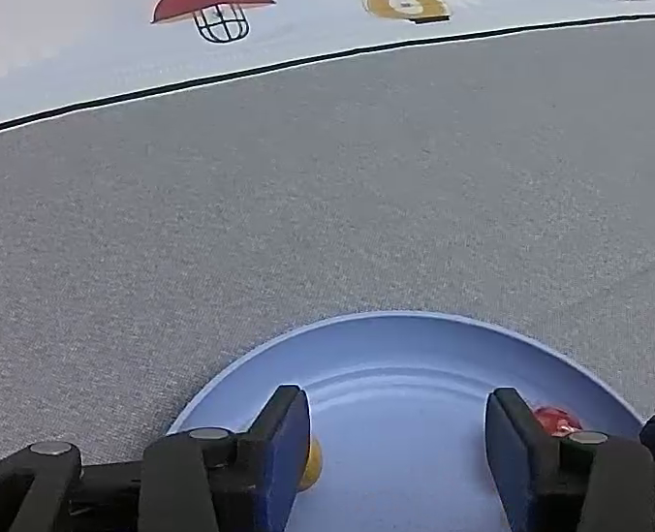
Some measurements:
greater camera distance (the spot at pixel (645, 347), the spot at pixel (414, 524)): The spot at pixel (645, 347).
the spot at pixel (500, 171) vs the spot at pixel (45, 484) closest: The spot at pixel (45, 484).
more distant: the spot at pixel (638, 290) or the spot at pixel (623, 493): The spot at pixel (638, 290).
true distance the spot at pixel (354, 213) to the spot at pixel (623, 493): 26 cm.
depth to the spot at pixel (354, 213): 34 cm.
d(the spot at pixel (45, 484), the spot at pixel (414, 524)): 18 cm.
